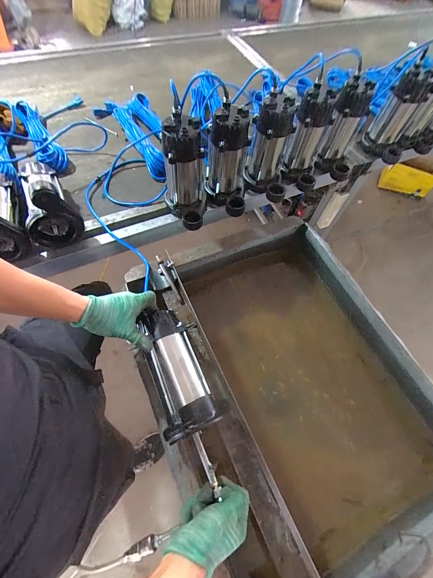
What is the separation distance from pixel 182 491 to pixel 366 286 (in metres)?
1.645

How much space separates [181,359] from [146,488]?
105.0 cm

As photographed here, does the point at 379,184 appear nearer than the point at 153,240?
No

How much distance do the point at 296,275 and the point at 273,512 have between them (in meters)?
0.615

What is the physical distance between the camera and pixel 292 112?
65.6cm

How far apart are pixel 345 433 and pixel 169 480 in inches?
34.69

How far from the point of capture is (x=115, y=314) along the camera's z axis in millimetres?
454

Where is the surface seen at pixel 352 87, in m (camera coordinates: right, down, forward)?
(0.382, -0.564, 0.731)

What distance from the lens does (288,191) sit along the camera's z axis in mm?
890

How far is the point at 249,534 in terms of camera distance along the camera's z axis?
598 mm

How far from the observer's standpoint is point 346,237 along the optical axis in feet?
5.609

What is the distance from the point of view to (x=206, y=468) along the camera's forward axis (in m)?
0.420

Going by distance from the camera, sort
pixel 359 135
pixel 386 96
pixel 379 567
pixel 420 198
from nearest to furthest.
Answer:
pixel 379 567
pixel 386 96
pixel 359 135
pixel 420 198

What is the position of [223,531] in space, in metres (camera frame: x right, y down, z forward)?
(0.010, 0.324, 0.348)

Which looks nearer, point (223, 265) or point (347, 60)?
point (223, 265)

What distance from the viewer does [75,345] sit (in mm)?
585

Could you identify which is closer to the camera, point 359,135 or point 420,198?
point 359,135

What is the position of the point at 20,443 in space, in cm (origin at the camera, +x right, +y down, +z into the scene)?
(-20.6, 16.2, 27.3)

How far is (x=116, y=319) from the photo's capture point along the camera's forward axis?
0.455 meters

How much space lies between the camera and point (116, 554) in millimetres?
1026

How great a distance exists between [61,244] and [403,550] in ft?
3.154

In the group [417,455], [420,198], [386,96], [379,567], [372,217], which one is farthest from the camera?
[420,198]

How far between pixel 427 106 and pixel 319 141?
0.438 meters
